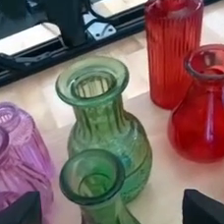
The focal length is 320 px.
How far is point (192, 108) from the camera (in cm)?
28.1
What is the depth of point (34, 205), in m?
0.094
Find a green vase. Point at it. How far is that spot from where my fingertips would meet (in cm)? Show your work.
Where the fingertips would meet: pixel (109, 208), depth ≈ 10.9 cm
Green vase: pixel (104, 127), depth ≈ 23.2 cm
Ahead = object depth - fingertip depth = 23.2 - 10.9 = 12.3 cm
Right of the fingertips ≈ 0.8 cm
Down from the fingertips ≈ -3.8 cm
Straight-line distance = √(ahead² + right² + down²) = √(12.3² + 0.8² + (-3.8)²) = 12.9 cm
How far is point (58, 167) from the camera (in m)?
0.348
